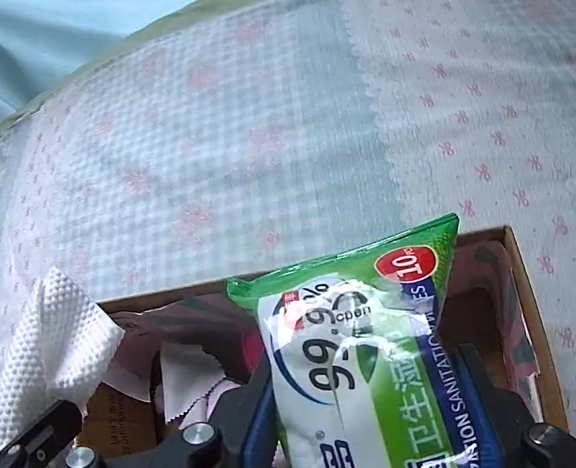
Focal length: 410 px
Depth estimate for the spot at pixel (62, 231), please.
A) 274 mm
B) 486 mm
B
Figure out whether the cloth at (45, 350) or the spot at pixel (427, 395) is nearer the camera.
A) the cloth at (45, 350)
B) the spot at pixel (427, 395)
B
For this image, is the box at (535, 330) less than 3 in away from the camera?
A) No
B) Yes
A
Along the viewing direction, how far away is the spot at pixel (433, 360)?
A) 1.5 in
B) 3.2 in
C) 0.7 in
B
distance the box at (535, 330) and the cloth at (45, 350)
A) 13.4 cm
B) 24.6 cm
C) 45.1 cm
B
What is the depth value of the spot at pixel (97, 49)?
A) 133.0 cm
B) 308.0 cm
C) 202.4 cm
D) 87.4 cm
D
